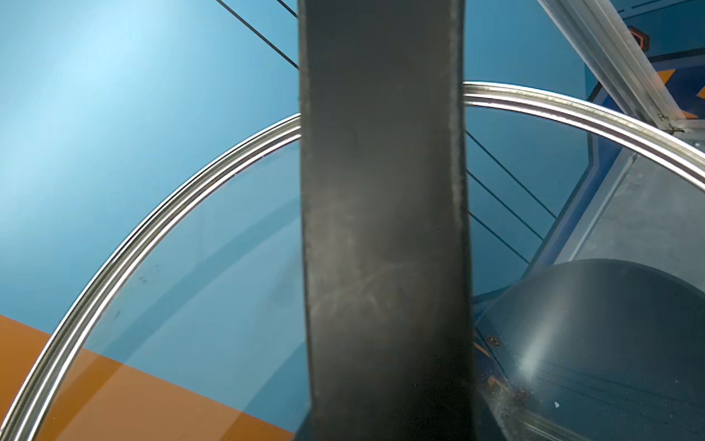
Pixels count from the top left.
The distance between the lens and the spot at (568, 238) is 49.6 cm.
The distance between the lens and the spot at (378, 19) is 7.8 cm.
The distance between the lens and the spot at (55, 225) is 37.1 cm.
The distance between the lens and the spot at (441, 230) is 7.0 cm.
